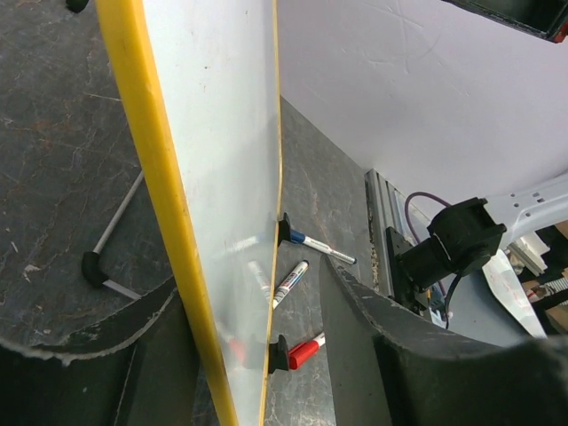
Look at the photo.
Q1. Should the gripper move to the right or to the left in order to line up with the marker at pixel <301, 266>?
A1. Right

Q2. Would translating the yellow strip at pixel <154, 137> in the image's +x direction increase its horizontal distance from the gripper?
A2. No

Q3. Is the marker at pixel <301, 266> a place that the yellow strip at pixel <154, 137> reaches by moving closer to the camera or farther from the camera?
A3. Farther

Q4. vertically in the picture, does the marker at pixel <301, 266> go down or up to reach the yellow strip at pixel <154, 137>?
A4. Up

